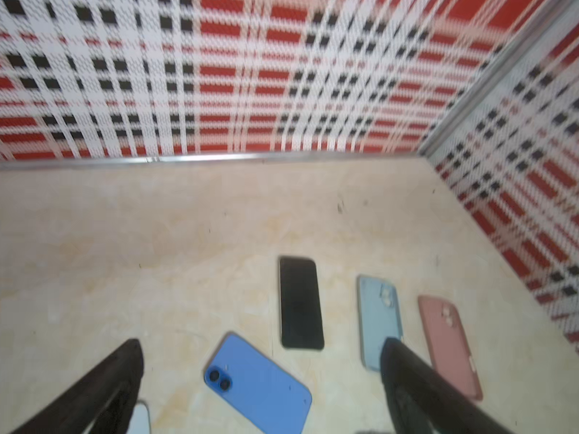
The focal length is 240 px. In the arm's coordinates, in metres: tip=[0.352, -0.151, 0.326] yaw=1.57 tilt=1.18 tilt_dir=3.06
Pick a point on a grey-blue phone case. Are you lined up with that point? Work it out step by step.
Grey-blue phone case: pixel (377, 300)
Going straight down, the gripper lands at: (212, 414)
Offset right in the image ≈ 0.284 m
Offset up in the image ≈ 0.156 m
Image right, in the arm's axes = (cos(yaw), sin(yaw)) = (cos(1.57), sin(1.57)) = (0.001, 1.000)
Image up, in the arm's axes = (-sin(yaw), cos(yaw)) = (-1.000, 0.001)
Move = offset right × image right + offset up × image up = 0.284 × (0.001, 1.000) + 0.156 × (-1.000, 0.001) = (-0.156, 0.284) m
New position = tip + move = (0.352, -0.151) + (-0.156, 0.284) = (0.196, 0.133) m
Length of the move = √((-0.156)² + 0.284²) = 0.324 m
Lined up (within 0.02 m)? 0.324 ≥ 0.02, so no
